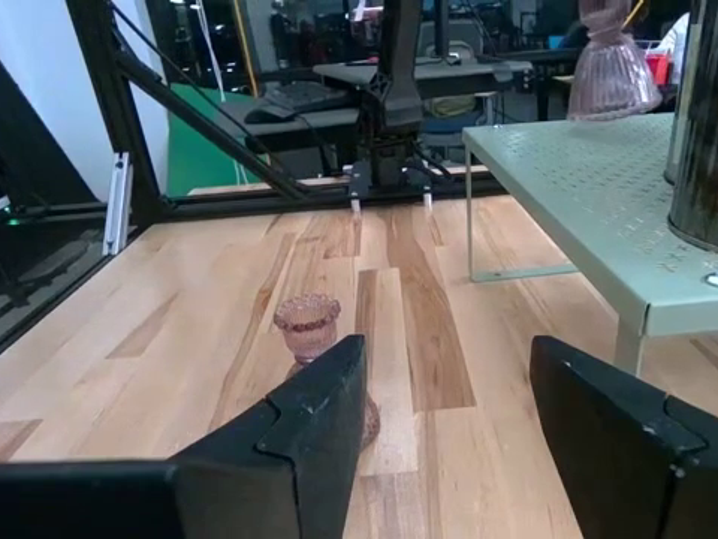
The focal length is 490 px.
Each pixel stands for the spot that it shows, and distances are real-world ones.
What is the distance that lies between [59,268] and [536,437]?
1.960 ft

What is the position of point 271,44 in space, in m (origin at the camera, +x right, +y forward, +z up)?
(-0.604, 3.501, 1.582)

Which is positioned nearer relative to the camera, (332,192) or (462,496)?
(462,496)

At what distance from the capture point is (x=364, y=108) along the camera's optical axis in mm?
696

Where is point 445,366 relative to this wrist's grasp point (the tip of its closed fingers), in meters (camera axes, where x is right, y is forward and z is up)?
(0.045, 0.262, -0.055)

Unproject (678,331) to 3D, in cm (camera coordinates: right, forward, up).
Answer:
(10.0, 14.2, -2.0)

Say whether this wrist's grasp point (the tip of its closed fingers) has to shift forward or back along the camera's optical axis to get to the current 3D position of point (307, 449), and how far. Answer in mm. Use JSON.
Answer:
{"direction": "back", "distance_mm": 43}

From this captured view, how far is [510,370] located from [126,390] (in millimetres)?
298

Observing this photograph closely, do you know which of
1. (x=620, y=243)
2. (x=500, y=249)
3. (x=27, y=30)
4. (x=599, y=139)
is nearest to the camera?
(x=620, y=243)

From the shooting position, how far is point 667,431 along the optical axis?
5.9 centimetres

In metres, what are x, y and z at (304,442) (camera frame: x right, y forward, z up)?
(-0.007, 0.063, -0.022)

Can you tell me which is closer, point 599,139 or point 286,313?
point 286,313

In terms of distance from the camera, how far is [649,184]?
0.24 metres

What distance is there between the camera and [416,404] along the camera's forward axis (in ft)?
1.10

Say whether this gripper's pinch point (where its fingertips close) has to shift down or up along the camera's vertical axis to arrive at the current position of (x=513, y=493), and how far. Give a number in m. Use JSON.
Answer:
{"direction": "down", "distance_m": 0.104}

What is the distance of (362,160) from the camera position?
2.631ft

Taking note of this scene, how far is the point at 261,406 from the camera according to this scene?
74 millimetres

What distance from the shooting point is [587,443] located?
0.251ft

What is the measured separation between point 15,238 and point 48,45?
6.900 feet

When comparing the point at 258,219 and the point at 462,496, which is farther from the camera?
the point at 258,219

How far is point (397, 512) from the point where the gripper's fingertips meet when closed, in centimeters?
19.0

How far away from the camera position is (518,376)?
13.64 inches

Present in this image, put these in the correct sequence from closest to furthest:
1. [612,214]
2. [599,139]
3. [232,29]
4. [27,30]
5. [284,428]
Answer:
[284,428], [612,214], [599,139], [27,30], [232,29]

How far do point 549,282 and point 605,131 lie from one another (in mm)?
162

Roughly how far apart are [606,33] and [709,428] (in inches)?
14.07

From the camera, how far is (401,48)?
2.030 ft

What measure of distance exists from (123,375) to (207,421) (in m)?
0.11
